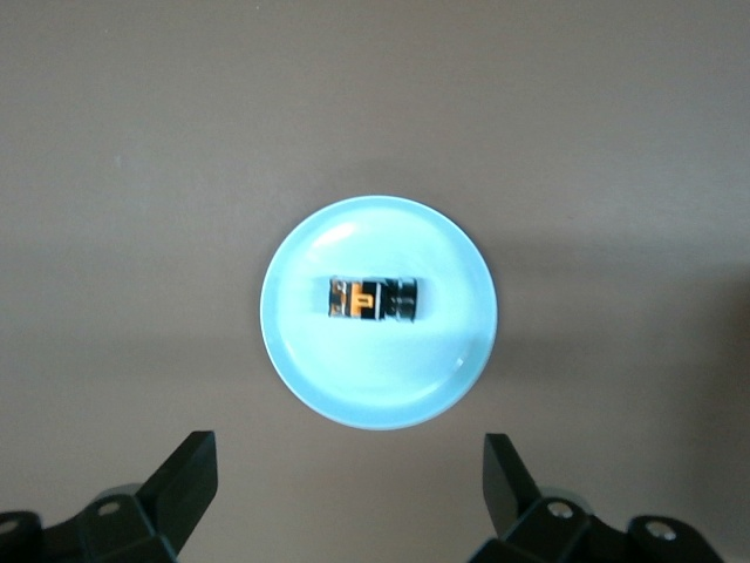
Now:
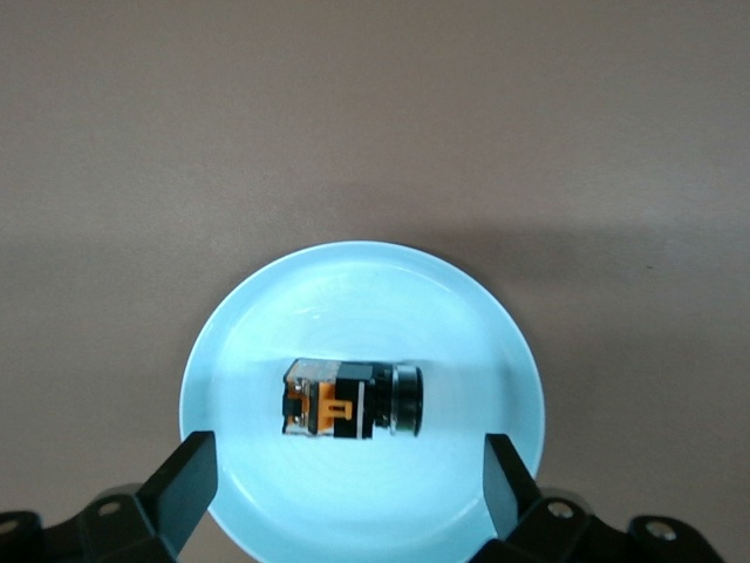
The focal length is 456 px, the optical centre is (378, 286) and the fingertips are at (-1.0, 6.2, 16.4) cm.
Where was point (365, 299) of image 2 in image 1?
[382, 235]
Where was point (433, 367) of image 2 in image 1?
[426, 282]
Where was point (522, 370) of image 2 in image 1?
[483, 282]
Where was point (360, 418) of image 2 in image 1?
[377, 306]
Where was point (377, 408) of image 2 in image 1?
[388, 303]
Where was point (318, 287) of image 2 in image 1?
[351, 227]
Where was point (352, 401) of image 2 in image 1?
[372, 295]
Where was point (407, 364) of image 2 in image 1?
[408, 278]
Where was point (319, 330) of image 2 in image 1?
[351, 255]
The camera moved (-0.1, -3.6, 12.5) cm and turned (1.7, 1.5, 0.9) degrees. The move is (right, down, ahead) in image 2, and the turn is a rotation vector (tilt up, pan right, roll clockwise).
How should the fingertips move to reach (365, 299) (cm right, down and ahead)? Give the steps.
In image 1: (382, 235)
Lens distortion: small
Without the rotation = (382, 235) rotated by (-1.7, -1.5, -0.9) degrees = (369, 249)
Disparity in y = 249 - 299 = -50 px
Pixels from centre = 249 - 286 = -37 px
Depth = (focal length * move down - pixels from centre * move ahead) / disparity = (456 * (-3.6) - (-37) * 12.5) / (-50) = (-1641.6 - (-462.5)) / (-50) = -1179.1 / (-50) = 23.6 cm
Right of the camera = (x - centre x) * depth / focal length = (365 - 378) * 23.6 / 456 = -0.7 cm
Down from the camera = (y - centre y) * depth / focal length = (299 - 286) * 23.6 / 456 = 0.7 cm
Offset = (right, down, depth) - fingertips = (-0.7, 0.7, 23.6) - (-1.0, 6.2, 16.4) = (0.3, -5.5, 7.2) cm
If I closed now, would that point be between the fingertips? no
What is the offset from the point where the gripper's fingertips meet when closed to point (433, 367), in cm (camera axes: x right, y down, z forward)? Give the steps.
In image 1: (426, 282)
Lens distortion: small
Without the rotation = (426, 282) rotated by (-1.7, -1.5, -0.9) degrees = (414, 295)
Disparity in y = 295 - 367 = -72 px
Pixels from centre = 295 - 286 = 9 px
Depth = (focal length * move down - pixels from centre * move ahead) / disparity = (456 * (-3.6) - 9 * 12.5) / (-72) = (-1641.6 - 112.5) / (-72) = -1754.1 / (-72) = 24.4 cm
Right of the camera = (x - centre x) * depth / focal length = (433 - 378) * 24.4 / 456 = 2.9 cm
Down from the camera = (y - centre y) * depth / focal length = (367 - 286) * 24.4 / 456 = 4.3 cm
Offset = (right, down, depth) - fingertips = (2.9, 4.3, 24.4) - (-1.0, 6.2, 16.4) = (3.9, -1.9, 8.0) cm
If I closed now, would that point be between the fingertips? no
